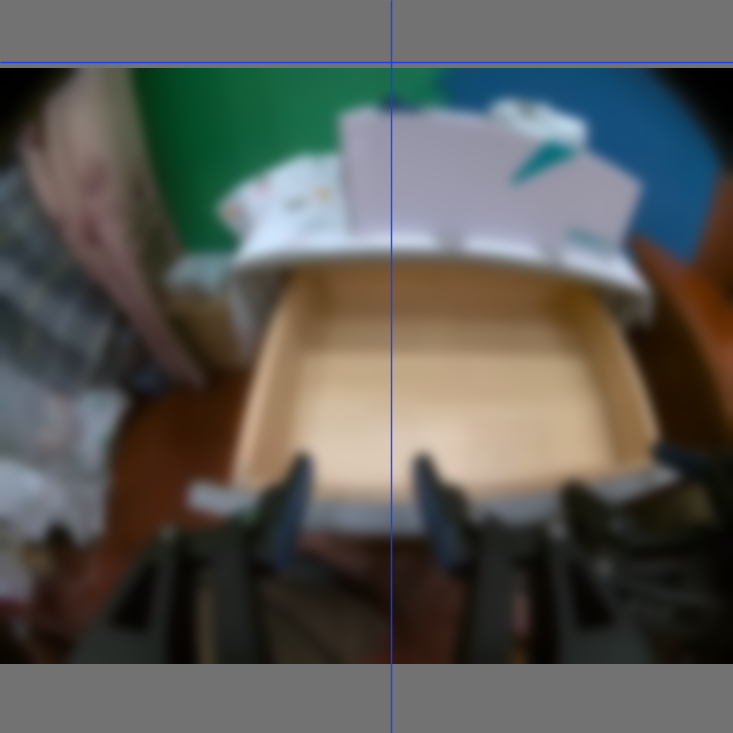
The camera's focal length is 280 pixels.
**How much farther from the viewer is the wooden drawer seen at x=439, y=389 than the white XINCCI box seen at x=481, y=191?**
134 mm

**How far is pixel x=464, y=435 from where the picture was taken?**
282 mm

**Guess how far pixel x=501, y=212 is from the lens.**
192 mm

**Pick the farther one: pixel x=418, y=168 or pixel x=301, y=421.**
pixel x=301, y=421

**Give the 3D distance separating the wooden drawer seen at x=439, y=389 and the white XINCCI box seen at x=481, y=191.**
214 mm

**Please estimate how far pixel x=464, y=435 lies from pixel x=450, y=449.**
23 mm

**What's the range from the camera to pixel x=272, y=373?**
255 mm

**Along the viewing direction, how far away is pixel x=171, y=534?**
60 mm

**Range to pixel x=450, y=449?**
276 mm

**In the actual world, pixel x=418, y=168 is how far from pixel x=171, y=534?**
260 mm

